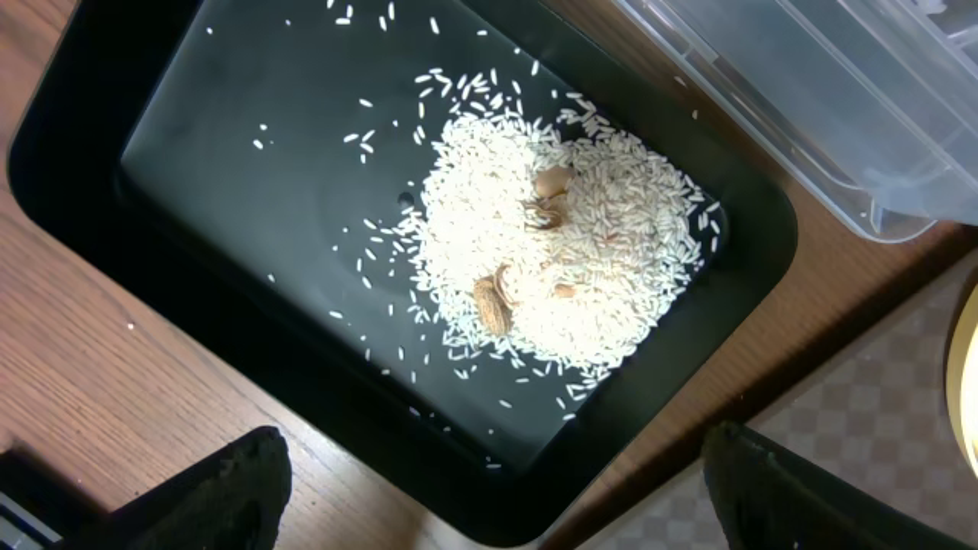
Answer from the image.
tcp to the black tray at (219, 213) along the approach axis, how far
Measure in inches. 6.1 inches
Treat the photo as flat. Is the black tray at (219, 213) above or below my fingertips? above
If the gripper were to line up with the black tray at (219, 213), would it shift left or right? left
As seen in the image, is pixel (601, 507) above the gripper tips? no
